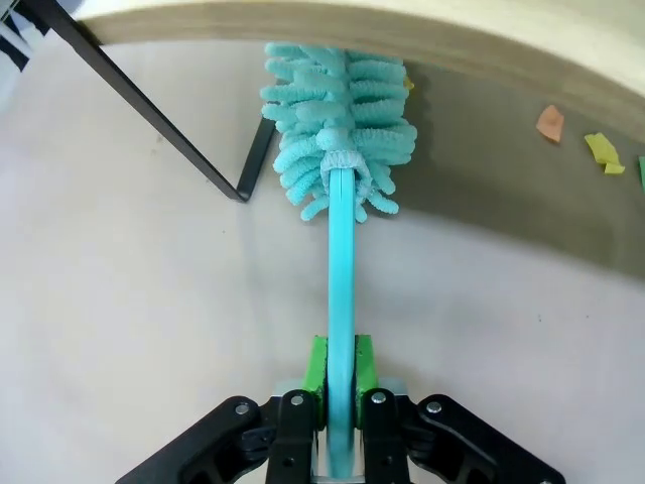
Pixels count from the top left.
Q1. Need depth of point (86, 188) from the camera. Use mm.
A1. About 262 millimetres

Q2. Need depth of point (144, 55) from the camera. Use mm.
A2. About 286 millimetres

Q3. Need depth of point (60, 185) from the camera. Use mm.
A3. About 269 millimetres

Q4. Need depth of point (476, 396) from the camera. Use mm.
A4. About 189 millimetres

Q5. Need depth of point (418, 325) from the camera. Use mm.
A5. About 204 millimetres

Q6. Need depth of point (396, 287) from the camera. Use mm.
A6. About 210 millimetres

